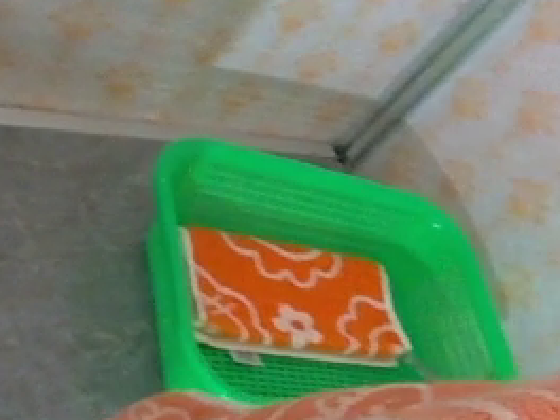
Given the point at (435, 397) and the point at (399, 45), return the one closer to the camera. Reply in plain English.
the point at (435, 397)
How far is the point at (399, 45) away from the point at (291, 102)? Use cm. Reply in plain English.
They're about 13.8 cm apart.
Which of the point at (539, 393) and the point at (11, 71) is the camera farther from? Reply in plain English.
My answer is the point at (11, 71).
